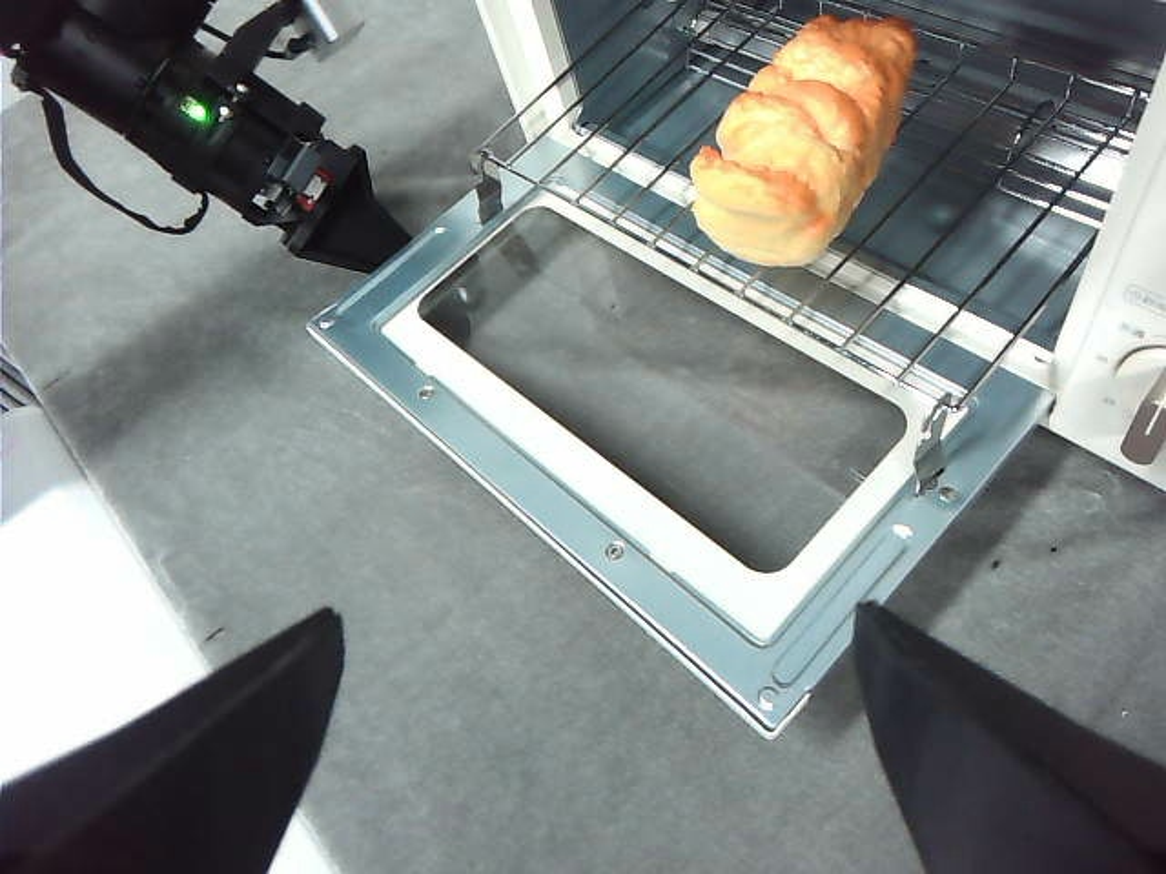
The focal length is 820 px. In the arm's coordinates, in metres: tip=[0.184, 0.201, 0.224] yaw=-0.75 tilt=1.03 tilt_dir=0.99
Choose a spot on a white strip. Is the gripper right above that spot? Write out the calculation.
White strip: at (73, 621)
Going straight down, the gripper lands at: (746, 863)
Offset right in the image ≈ -0.305 m
Offset up in the image ≈ 0.109 m
Image right, in the arm's axes = (cos(yaw), sin(yaw)) = (cos(-0.75), sin(-0.75)) = (0.732, -0.682)
Image up, in the arm's axes = (-sin(yaw), cos(yaw)) = (0.682, 0.732)
Move = offset right × image right + offset up × image up = -0.305 × (0.732, -0.682) + 0.109 × (0.682, 0.732) = (-0.149, 0.288) m
Target = tip + move = (0.184, 0.201) + (-0.149, 0.288) = (0.035, 0.489) m
Distance to move = √((-0.149)² + 0.288²) = 0.324 m
Lined up (within 0.02 m)? 0.324 ≥ 0.02, so no
